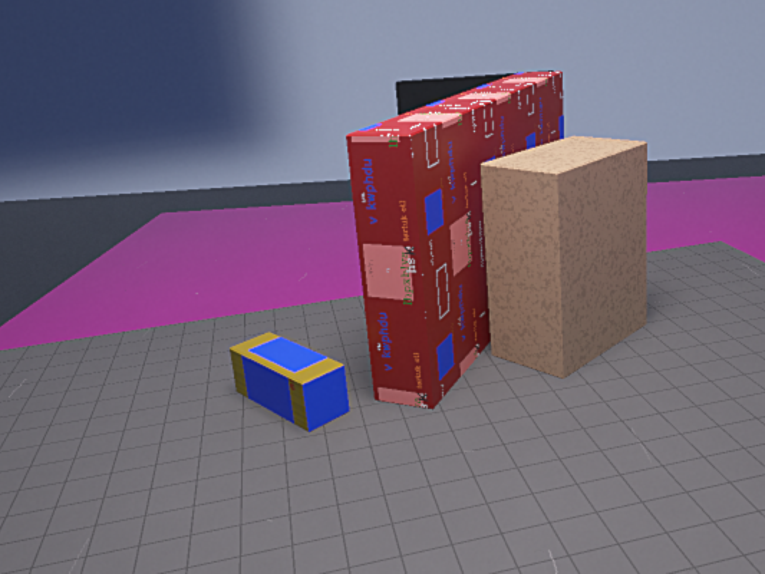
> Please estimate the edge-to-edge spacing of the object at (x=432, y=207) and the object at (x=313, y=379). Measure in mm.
14
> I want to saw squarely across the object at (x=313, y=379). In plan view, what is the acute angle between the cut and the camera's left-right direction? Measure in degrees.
39
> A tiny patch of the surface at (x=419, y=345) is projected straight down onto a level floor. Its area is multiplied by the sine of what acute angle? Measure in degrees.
0
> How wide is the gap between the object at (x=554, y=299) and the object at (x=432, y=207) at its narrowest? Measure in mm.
6
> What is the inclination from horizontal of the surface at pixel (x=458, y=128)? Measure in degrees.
90
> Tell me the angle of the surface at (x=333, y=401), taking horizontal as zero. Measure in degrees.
90
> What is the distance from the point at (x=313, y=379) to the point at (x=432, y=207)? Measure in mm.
94
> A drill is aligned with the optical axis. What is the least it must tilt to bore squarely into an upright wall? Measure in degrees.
20
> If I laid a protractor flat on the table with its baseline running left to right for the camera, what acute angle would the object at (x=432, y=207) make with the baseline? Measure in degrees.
62
